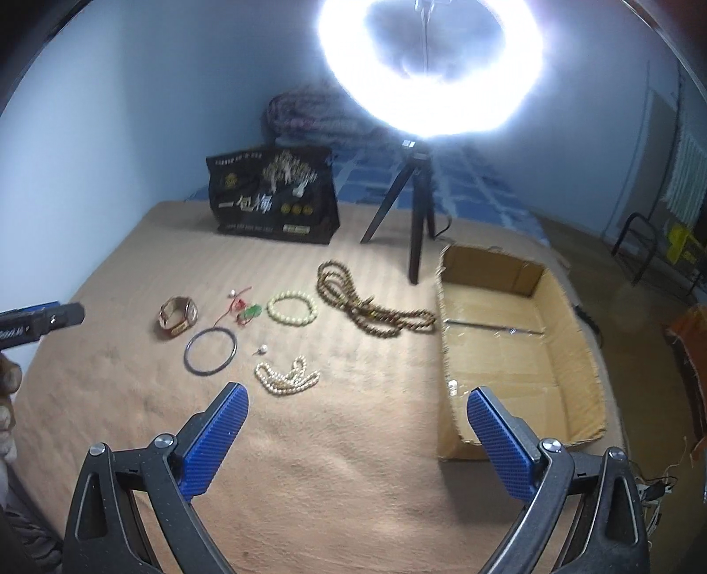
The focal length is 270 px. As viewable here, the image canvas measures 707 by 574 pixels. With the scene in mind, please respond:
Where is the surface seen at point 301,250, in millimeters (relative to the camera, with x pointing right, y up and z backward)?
(-89, 92, -431)

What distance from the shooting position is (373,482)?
20.0cm

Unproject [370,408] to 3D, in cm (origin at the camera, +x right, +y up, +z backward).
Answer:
(1.4, -9.8, -24.9)

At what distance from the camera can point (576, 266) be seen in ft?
3.441

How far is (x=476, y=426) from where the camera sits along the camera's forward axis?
0.098 meters

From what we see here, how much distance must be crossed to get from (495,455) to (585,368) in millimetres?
243

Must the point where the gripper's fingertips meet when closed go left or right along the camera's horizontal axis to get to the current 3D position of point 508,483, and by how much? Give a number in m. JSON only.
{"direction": "right", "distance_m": 0.049}

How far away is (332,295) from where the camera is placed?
0.359 m

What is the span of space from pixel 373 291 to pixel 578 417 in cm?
30.5

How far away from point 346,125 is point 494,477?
3.794 feet

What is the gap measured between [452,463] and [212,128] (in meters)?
1.032

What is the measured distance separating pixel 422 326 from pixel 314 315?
130 millimetres

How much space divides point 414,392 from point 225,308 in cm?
26.0

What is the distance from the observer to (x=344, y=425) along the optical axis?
0.775 feet

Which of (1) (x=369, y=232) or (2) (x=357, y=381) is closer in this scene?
(2) (x=357, y=381)

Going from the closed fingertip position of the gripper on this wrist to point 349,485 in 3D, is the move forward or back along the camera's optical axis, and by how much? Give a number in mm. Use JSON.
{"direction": "forward", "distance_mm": 68}

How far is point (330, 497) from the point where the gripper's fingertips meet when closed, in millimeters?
140

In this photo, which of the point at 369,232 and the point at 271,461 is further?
the point at 369,232

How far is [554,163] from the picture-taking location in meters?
1.171

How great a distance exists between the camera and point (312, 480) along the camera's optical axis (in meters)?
0.198

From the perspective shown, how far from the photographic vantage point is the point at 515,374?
0.268m

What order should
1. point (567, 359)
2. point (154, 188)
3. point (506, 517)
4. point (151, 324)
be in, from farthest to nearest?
point (154, 188)
point (151, 324)
point (567, 359)
point (506, 517)

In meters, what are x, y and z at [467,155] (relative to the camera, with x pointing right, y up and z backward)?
(0.523, 0.711, -1.058)

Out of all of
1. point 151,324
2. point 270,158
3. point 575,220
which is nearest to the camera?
point 151,324

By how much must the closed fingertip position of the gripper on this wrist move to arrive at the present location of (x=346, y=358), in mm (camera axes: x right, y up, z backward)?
(-11, -19, -162)

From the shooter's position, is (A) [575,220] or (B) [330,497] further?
(A) [575,220]

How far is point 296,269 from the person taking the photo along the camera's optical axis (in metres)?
0.394
